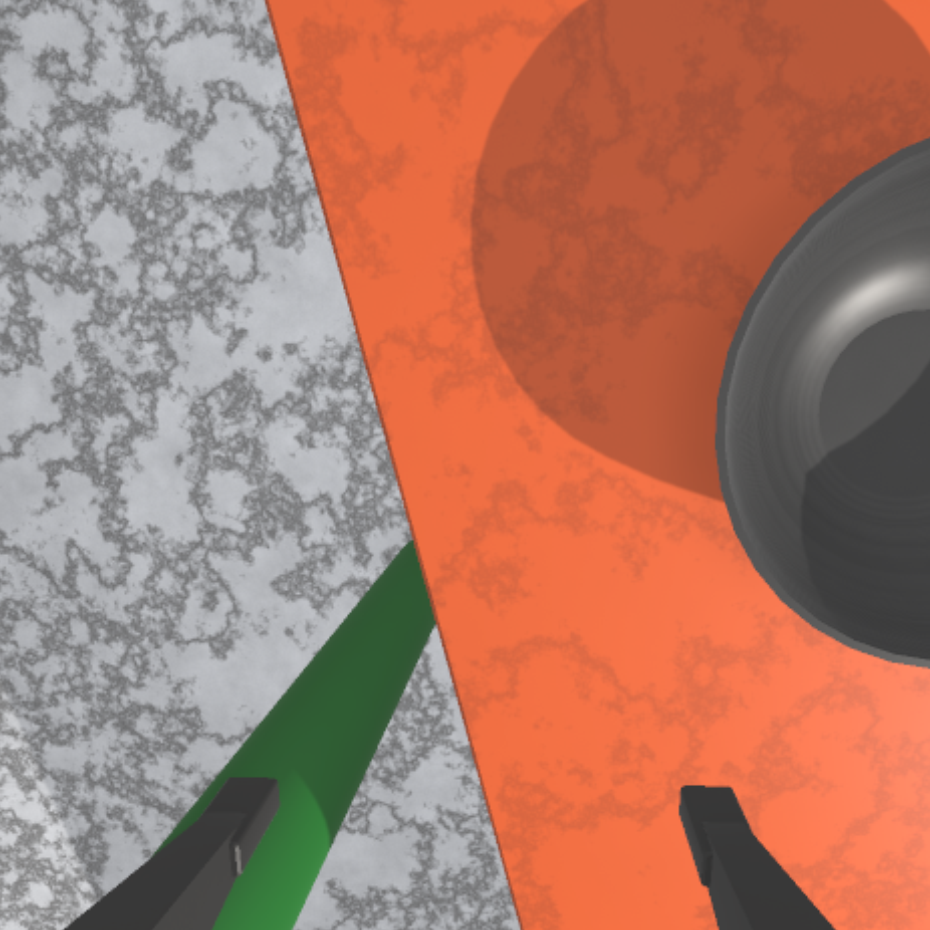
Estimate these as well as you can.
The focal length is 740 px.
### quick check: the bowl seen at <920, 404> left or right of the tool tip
Right, judging by the image.

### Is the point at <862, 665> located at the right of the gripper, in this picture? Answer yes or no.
yes

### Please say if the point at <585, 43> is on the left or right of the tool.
Easy: right.

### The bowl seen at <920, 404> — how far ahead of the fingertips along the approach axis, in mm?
Looks like 156 mm.

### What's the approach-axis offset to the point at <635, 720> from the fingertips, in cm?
I'd say 16.5 cm.

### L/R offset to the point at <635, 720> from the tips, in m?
About 0.055 m right, I think.

